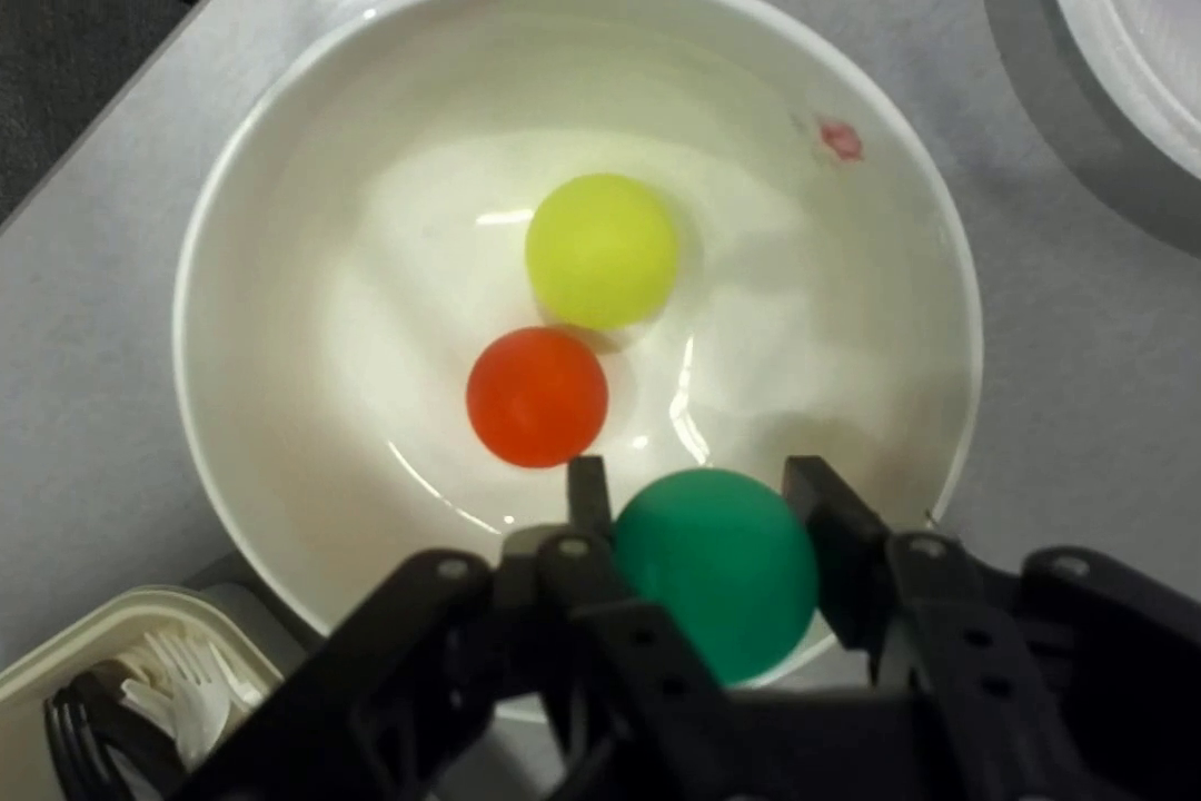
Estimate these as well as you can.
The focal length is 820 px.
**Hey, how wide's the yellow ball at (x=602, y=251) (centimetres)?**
Approx. 4.1 cm

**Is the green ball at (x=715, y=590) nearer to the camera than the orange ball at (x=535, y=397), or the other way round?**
The green ball

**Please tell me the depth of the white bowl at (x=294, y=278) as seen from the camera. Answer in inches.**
Approx. 8.2 in

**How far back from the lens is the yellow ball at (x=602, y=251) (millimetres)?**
Approx. 207 mm

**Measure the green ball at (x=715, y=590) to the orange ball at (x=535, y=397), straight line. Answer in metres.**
Approx. 0.090 m

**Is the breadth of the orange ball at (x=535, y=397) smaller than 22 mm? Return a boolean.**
False

